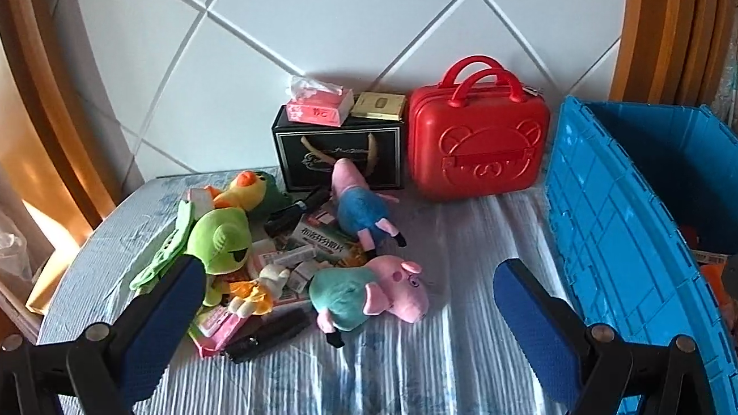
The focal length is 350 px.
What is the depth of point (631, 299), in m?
0.283
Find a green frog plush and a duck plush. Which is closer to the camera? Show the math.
Green frog plush: pixel (217, 240), depth ≈ 49.8 cm
Duck plush: pixel (248, 188), depth ≈ 71.8 cm
Depths: 49.8 < 71.8
Closer to the camera: green frog plush
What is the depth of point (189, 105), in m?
0.820
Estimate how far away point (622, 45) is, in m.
0.663
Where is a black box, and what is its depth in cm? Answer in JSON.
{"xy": [340, 155], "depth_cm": 74.9}
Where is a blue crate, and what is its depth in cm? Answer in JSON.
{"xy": [624, 245], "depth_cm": 31.4}
